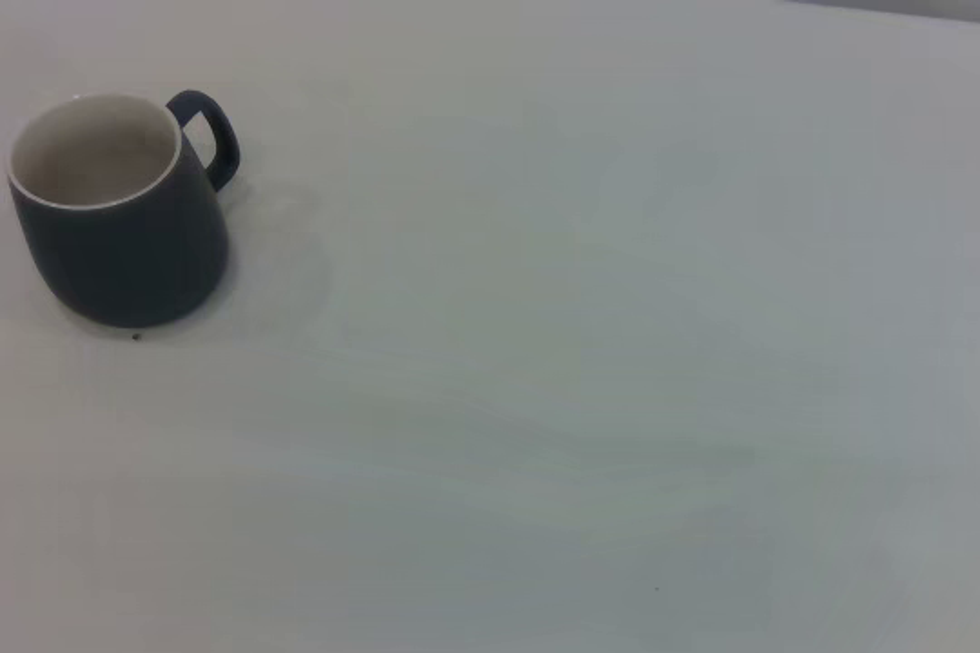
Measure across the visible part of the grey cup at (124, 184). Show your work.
Actual size ≈ 11.6 cm
Edge pixels: (121, 96), (130, 329)
Size in the image = √((130 − 121)² + (329 − 96)²) = 233 px
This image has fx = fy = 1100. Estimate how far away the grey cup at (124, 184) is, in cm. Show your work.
Distance = focal length × actual size ÷ size in the image = 1100 × 11.6 ÷ 233 = 54.8 cm
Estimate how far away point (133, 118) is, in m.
0.542
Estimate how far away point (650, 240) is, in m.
0.631
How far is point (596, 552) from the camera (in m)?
0.528
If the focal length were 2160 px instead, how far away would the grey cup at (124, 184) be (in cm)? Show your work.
Distance = focal length × actual size ÷ size in the image = 2160 × 11.6 ÷ 233 = 107.5 cm
